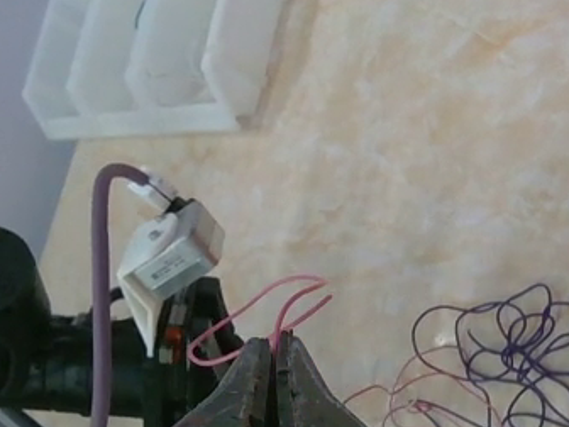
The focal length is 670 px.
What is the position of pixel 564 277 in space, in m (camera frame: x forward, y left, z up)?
(0.407, -0.174, -0.040)

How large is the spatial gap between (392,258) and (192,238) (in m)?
0.218

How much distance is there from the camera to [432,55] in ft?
1.726

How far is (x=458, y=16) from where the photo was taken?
52.1 centimetres

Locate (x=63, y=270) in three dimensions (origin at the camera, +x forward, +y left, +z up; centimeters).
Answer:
(81.6, 27.2, -7.0)

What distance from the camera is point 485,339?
1.409 ft

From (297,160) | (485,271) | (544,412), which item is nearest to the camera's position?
(544,412)

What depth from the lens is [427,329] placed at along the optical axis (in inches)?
18.13

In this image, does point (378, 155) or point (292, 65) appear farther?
point (292, 65)

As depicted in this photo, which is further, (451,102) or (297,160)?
(297,160)

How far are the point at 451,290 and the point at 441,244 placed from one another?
1.37 inches

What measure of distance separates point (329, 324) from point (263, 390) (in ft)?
1.375

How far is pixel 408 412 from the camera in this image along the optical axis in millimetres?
451

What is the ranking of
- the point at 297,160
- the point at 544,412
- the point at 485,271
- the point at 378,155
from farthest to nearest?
the point at 297,160, the point at 378,155, the point at 485,271, the point at 544,412

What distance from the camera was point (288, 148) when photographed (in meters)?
0.606

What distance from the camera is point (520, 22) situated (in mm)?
480

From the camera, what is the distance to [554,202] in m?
0.425

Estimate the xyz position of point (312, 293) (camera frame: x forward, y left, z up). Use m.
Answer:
(0.538, -0.023, -0.066)

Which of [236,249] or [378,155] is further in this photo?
[236,249]

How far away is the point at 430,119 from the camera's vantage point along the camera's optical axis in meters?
0.510

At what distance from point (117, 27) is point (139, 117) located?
0.464ft

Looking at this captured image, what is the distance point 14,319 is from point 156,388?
0.080 m

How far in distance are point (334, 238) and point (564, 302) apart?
0.194 meters
